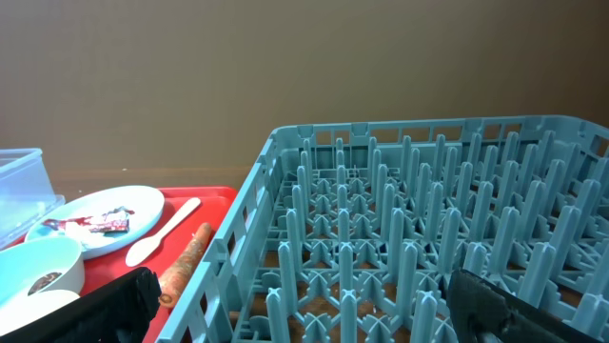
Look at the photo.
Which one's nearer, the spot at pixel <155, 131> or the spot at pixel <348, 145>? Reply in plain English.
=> From the camera's viewpoint, the closer of the spot at pixel <155, 131> and the spot at pixel <348, 145> is the spot at pixel <348, 145>.
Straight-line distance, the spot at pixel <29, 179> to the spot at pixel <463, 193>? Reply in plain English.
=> The direct distance between the spot at pixel <29, 179> and the spot at pixel <463, 193> works out to 671 mm.
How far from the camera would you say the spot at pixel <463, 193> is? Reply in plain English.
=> From the viewpoint of this photo, the spot at pixel <463, 193> is 416 mm away.
